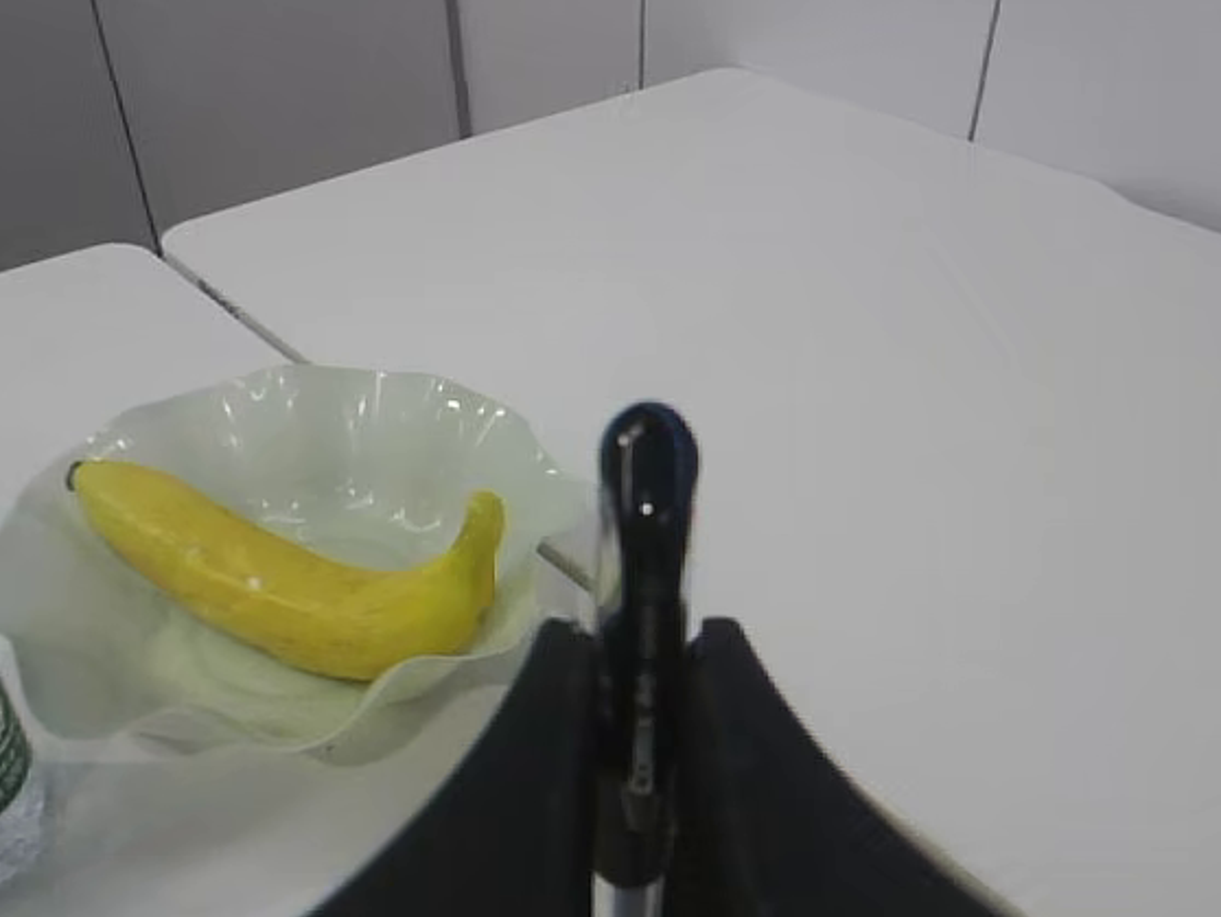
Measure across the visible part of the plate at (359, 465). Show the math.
True size: about 21.3 cm
Edge pixels: (27, 693), (522, 418)
Size in pixels = sqrt((522 - 27)^2 + (693 - 418)^2) = 566 px
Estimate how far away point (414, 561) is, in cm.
47.3
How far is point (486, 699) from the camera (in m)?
0.418
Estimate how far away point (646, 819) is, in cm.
10.9
